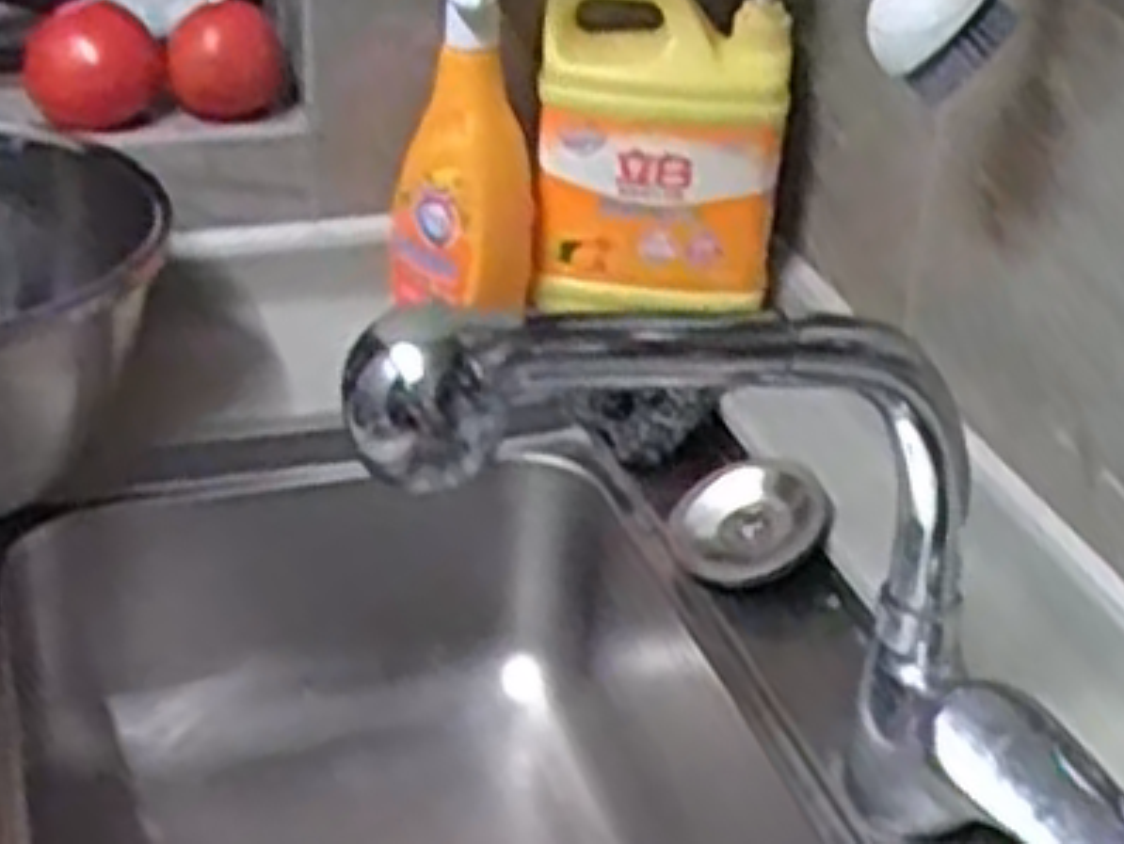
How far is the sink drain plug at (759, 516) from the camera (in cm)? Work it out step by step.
Edge pixels: (667, 524), (831, 524)
Physical size: about 8.5 cm
Size in the image = 831 - 667 = 164 px
Focal length: about 1750 px
Depth = focal length * physical size / size in the image = 1750 * 8.5 / 164 = 90.7 cm
